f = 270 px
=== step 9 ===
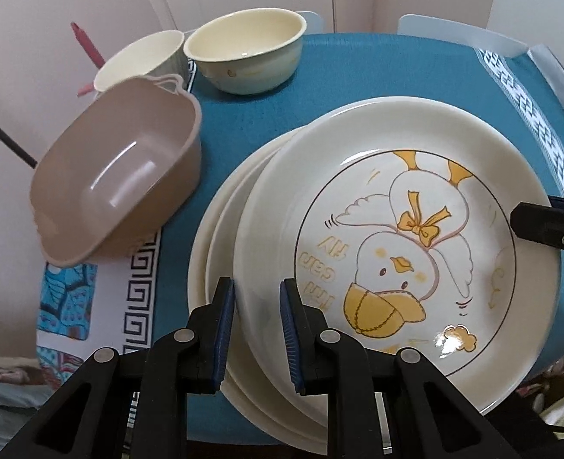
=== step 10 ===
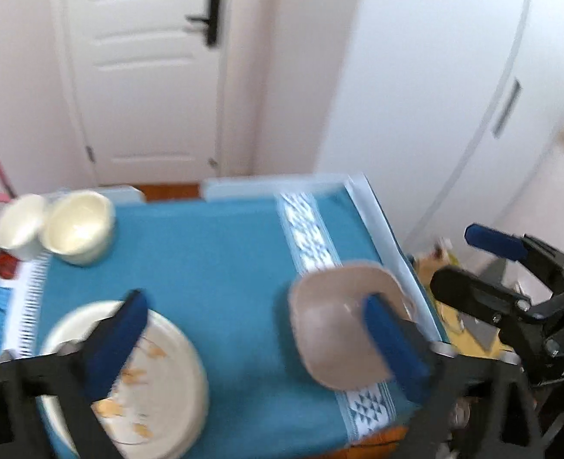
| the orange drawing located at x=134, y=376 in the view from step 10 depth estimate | 23.9 cm. |
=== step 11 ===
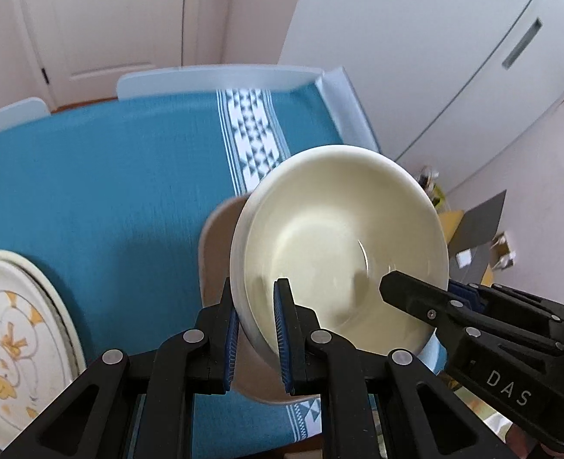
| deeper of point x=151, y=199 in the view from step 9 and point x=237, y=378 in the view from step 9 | Point x=151, y=199 in the view from step 9. |
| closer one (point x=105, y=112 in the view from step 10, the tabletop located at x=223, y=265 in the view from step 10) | The tabletop located at x=223, y=265 in the view from step 10. |
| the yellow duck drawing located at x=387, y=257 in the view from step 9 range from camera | 15.2 cm. |
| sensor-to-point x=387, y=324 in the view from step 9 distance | 13.8 cm. |
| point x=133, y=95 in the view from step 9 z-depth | 20.0 cm. |
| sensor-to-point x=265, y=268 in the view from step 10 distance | 39.0 cm. |
